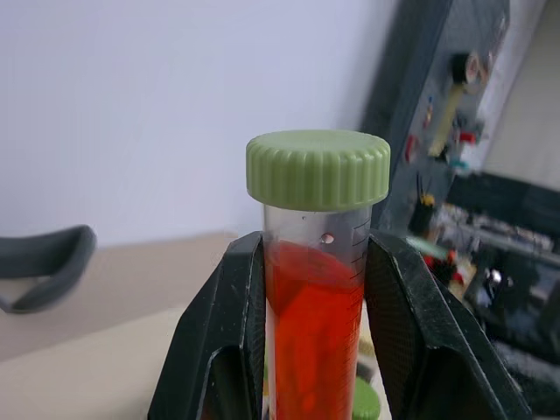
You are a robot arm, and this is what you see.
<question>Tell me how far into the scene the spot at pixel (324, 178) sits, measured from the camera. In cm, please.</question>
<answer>Its depth is about 6.9 cm.</answer>
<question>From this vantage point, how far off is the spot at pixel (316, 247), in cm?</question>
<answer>Approximately 7.8 cm.</answer>
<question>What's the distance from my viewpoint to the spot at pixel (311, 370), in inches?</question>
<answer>Roughly 3.6 in.</answer>
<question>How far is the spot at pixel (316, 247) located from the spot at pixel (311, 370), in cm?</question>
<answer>Estimated: 3.6 cm.</answer>
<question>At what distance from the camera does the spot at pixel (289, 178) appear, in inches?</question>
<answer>It's roughly 2.8 in from the lens.</answer>
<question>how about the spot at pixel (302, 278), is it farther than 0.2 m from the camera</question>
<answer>no</answer>
